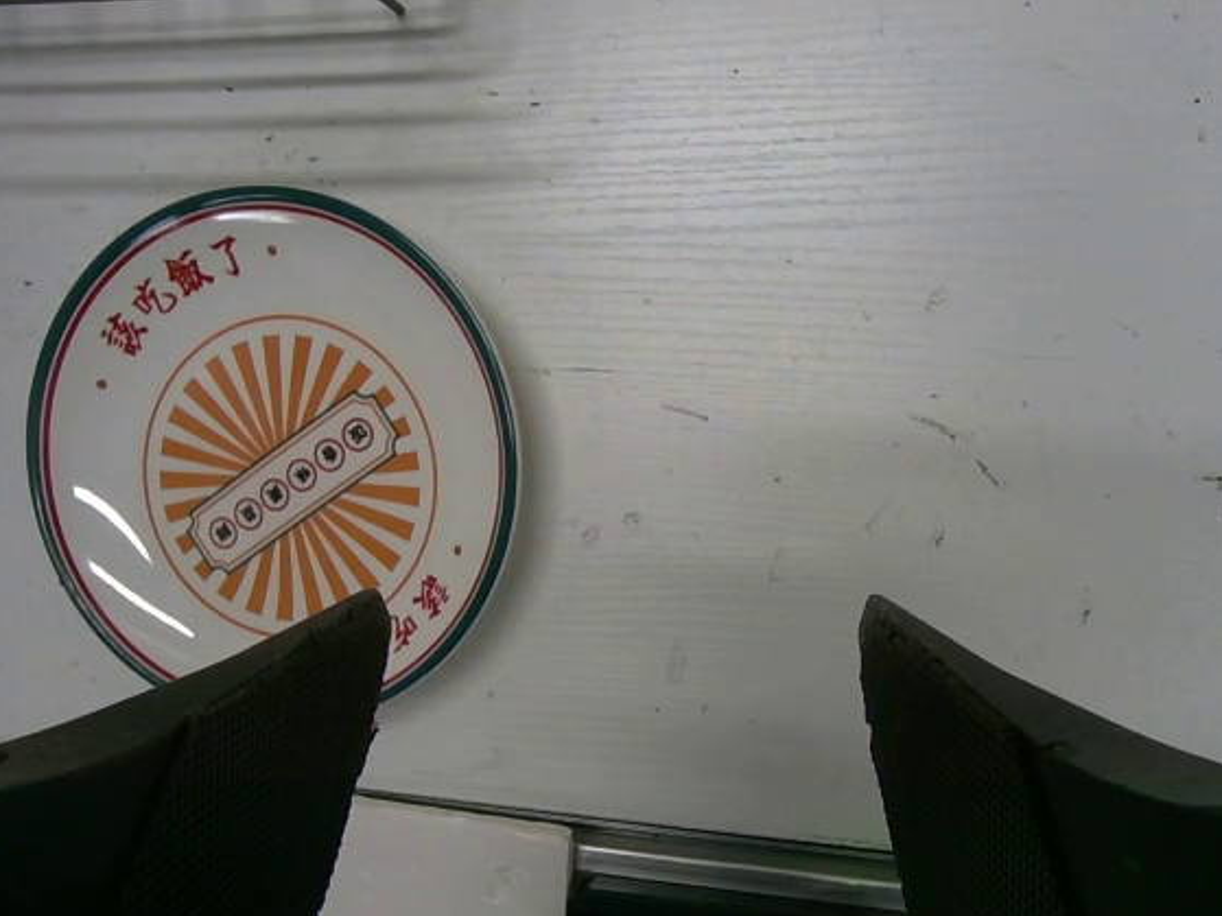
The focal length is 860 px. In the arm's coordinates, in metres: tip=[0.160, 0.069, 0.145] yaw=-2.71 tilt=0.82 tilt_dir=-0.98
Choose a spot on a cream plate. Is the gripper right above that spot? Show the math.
Cream plate: pixel (274, 423)
Where the gripper would land: (708, 535)
Gap right in the picture: about -0.152 m
Gap up in the picture: about 0.037 m
Picture right, in the arm's axes = (cos(yaw), sin(yaw)) = (cos(-2.71), sin(-2.71)) = (-0.908, -0.418)
Picture up, in the arm's axes = (-sin(yaw), cos(yaw)) = (0.418, -0.908)
Move = gap right * picture right + gap up * picture up = -0.152 * (-0.908, -0.418) + 0.037 * (0.418, -0.908) = (0.153, 0.030) m
New position = tip + move = (0.160, 0.069) + (0.153, 0.030) = (0.313, 0.099) m
Length of the move = sqrt(0.153^2 + 0.030^2) = 0.156 m
Lined up (within 0.02 m)? 0.156 >= 0.02, so no
